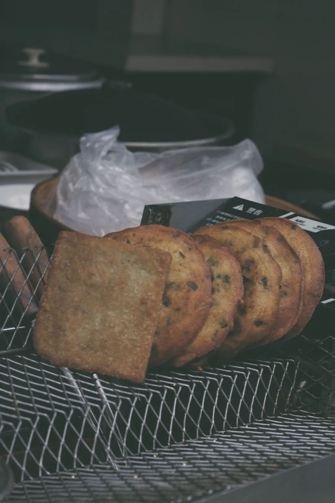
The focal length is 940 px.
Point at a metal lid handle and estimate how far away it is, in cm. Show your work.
Location: (33, 58)
Edge pixels: (22, 51), (49, 65)
Size in the image = sqrt((49 - 22)^2 + (65 - 51)^2) = 30 px
Physical size: about 5.0 cm
Distance from the camera = focal length * physical size / size in the image = 940 * 5.0 / 30 = 156.7 cm
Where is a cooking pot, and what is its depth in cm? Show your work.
Location: (104, 113)
Edge pixels: (8, 121), (231, 122)
Size in the image = sqrt((231 - 8)^2 + (122 - 121)^2) = 223 px
Physical size: about 27.7 cm
Distance from the camera = focal length * physical size / size in the image = 940 * 27.7 / 223 = 116.8 cm
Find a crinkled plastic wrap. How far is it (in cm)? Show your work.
Location: (147, 181)
Edge pixels: (57, 193), (262, 166)
Size in the image = sqrt((262 - 57)^2 + (193 - 166)^2) = 207 px
Physical size: about 21.8 cm
Distance from the camera = focal length * physical size / size in the image = 940 * 21.8 / 207 = 99.0 cm
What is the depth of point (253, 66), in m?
2.00
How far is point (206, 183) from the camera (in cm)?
99.6
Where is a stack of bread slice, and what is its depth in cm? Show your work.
Location: (177, 294)
Edge pixels: (36, 320), (324, 270)
Size in the image = sqrt((324 - 36)^2 + (320 - 270)^2) = 292 px
Physical size: about 22.4 cm
Distance from the camera = focal length * physical size / size in the image = 940 * 22.4 / 292 = 72.1 cm
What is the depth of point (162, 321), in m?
0.72
